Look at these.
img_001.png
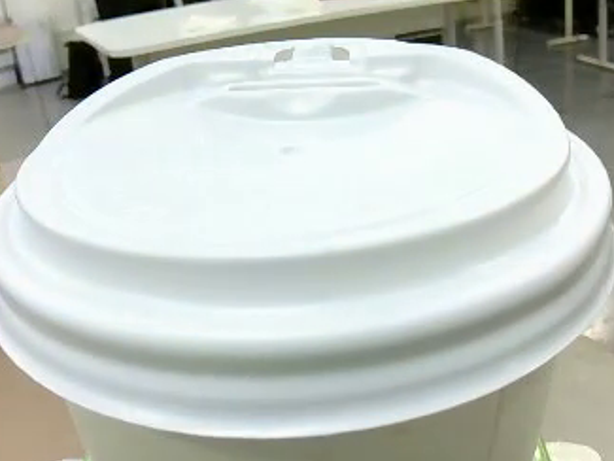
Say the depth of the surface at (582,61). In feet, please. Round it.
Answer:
roughly 15 ft
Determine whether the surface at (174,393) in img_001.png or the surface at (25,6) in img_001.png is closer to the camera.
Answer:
the surface at (174,393) in img_001.png
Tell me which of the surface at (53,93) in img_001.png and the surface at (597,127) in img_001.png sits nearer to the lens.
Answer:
the surface at (597,127) in img_001.png
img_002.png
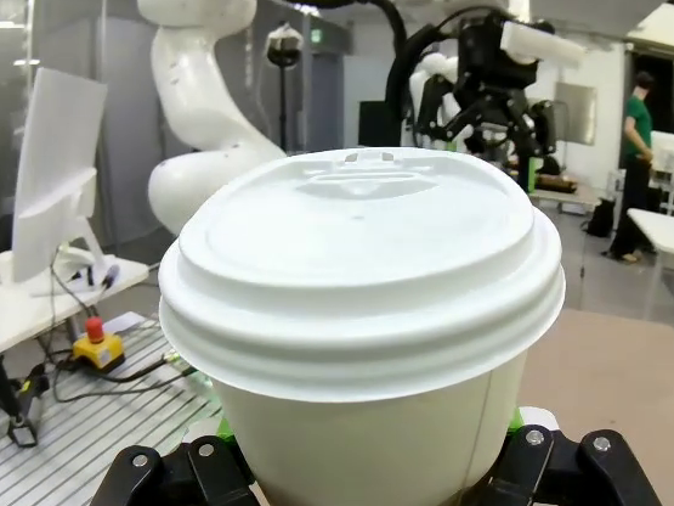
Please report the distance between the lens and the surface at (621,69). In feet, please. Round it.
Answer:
roughly 16 ft
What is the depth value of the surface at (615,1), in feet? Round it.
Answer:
roughly 11 ft
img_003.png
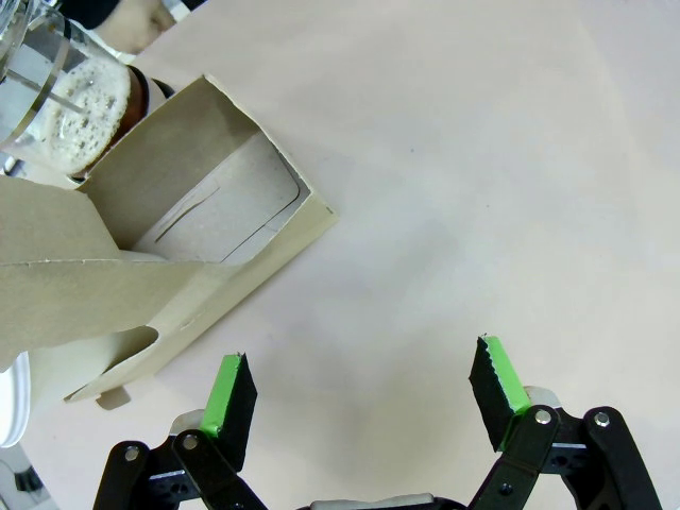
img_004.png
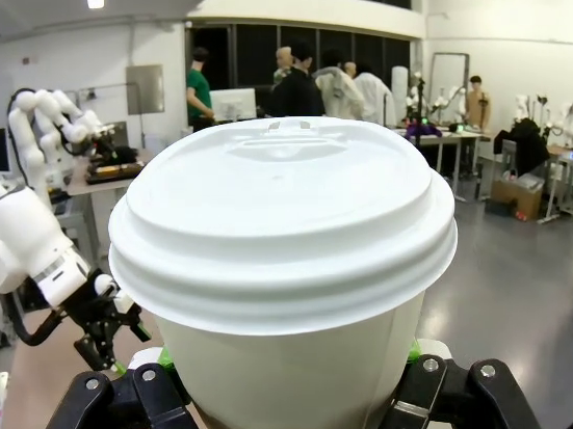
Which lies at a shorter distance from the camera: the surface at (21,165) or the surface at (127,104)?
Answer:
the surface at (21,165)
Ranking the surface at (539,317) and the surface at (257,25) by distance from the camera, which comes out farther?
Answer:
the surface at (257,25)
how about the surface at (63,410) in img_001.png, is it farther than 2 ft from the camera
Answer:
nope
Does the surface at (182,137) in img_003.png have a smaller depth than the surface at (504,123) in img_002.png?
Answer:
yep
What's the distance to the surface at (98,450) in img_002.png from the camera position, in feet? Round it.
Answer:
roughly 2 ft
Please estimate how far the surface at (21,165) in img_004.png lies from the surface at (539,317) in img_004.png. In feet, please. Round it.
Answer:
roughly 11 ft
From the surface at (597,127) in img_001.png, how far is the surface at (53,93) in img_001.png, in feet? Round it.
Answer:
roughly 13 ft
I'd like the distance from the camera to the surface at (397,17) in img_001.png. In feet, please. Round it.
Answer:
roughly 6 ft
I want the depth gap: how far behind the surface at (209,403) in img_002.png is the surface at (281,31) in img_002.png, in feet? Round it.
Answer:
roughly 4 ft
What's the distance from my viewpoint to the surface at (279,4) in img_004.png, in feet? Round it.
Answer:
roughly 21 ft
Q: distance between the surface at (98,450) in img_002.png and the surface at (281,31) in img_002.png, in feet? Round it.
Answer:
roughly 7 ft
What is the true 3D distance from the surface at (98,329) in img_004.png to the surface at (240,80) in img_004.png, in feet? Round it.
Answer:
roughly 22 ft
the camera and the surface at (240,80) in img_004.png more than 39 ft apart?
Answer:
nope
